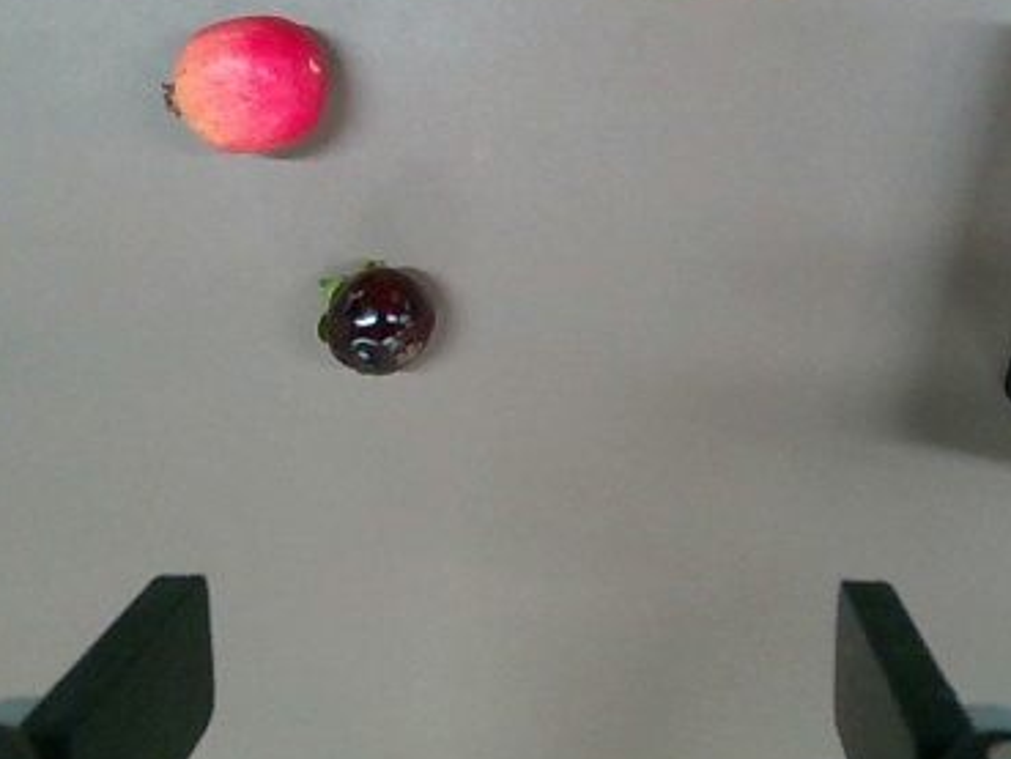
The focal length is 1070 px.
Query: If the image centre were the origin and the x-axis pointed right, would the plain red fruit at [247, 78]'s x value be negative or positive?
Result: negative
Query: Splitting the photo down the middle, which half would be safe to throw away if the plain red fruit at [247, 78] is needed, right or left?
Result: right
